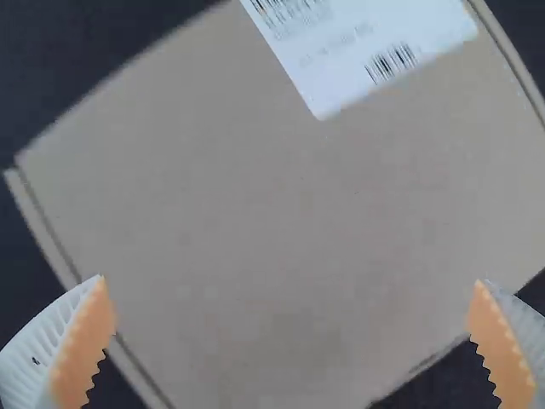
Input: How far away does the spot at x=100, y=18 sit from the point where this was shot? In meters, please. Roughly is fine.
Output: 0.22 meters.
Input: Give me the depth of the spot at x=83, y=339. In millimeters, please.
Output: 106 millimeters.
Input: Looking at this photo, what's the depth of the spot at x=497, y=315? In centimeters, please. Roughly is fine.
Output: 11 centimeters.
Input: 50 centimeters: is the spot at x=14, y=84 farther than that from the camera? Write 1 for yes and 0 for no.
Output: 0
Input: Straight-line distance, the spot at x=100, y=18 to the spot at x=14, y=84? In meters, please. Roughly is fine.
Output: 0.07 meters.
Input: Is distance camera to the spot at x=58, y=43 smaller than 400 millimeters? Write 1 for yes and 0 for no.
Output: 1
